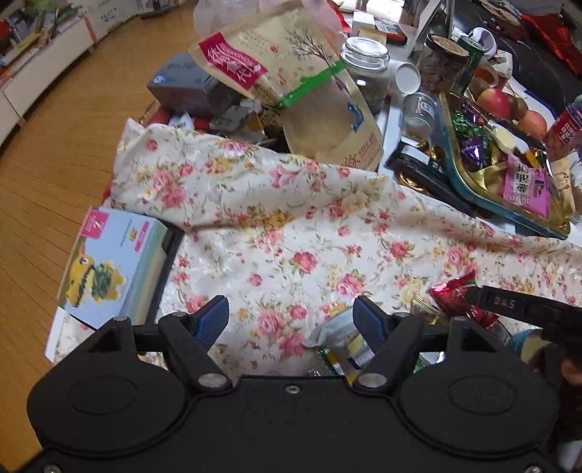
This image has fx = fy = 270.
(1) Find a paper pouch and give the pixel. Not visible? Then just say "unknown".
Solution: (291, 83)
